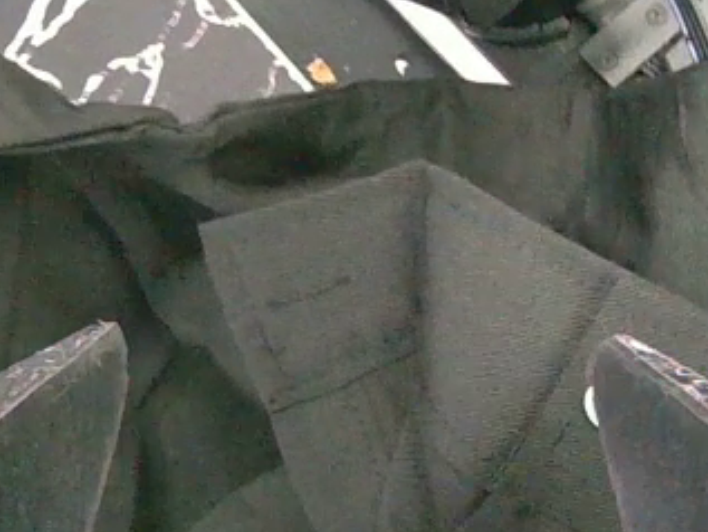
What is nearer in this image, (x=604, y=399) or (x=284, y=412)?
(x=604, y=399)

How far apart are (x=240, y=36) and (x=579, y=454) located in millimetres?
215

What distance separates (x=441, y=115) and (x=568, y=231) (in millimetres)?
54

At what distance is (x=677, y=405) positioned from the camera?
0.373 ft

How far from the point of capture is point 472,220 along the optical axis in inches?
7.35

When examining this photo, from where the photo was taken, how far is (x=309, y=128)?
242mm

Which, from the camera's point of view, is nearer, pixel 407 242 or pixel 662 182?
pixel 407 242

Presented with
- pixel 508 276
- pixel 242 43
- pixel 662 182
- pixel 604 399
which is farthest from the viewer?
pixel 242 43

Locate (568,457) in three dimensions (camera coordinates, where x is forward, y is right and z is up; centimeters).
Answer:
(18.4, 4.5, -4.0)

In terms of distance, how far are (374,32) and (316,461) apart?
0.170m

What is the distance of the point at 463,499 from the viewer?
195mm

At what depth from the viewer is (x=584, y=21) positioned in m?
0.270

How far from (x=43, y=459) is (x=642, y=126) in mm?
192

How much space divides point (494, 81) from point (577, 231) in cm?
6.1

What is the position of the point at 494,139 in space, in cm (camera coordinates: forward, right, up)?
(27.7, 4.5, 4.0)

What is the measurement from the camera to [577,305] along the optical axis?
0.177 metres

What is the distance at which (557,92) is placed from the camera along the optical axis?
0.271 metres

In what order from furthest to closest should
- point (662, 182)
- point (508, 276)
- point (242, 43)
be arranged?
point (242, 43) → point (662, 182) → point (508, 276)

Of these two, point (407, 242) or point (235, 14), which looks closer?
point (407, 242)

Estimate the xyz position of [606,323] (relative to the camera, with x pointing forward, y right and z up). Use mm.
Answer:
(175, 51, -11)

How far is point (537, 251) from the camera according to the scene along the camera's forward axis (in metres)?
0.179

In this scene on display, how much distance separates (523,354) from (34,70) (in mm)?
271

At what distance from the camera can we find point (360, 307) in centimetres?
20.0
